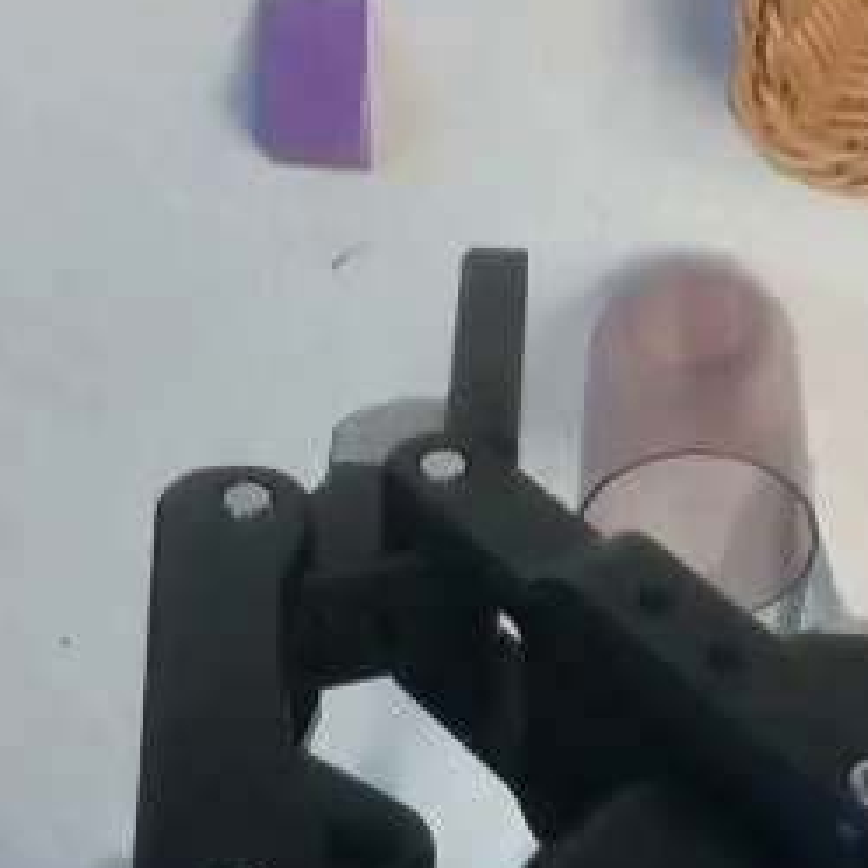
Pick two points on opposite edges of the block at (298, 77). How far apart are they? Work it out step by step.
True span ≈ 3.4 cm
Opposite edges: (246, 77), (372, 77)
Span in the image = 372 - 246 = 126 px
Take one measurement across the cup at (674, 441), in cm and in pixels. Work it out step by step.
True span ≈ 6.3 cm
Opposite edges: (582, 441), (806, 441)
Span in the image = 806 - 582 = 224 px
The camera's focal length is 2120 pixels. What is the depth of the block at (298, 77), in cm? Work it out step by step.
Depth = focal length · true span / span in the image = 2120 · 3.4 / 126 = 57.2 cm
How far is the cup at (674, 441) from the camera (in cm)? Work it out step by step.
Depth = focal length · true span / span in the image = 2120 · 6.3 / 224 = 59.6 cm
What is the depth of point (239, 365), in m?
0.681
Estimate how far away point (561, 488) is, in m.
0.706
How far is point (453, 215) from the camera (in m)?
0.635
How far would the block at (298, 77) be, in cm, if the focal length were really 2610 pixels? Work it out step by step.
Depth = focal length · true span / span in the image = 2610 · 3.4 / 126 = 70.4 cm
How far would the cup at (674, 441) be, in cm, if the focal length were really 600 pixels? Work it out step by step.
Depth = focal length · true span / span in the image = 600 · 6.3 / 224 = 16.9 cm
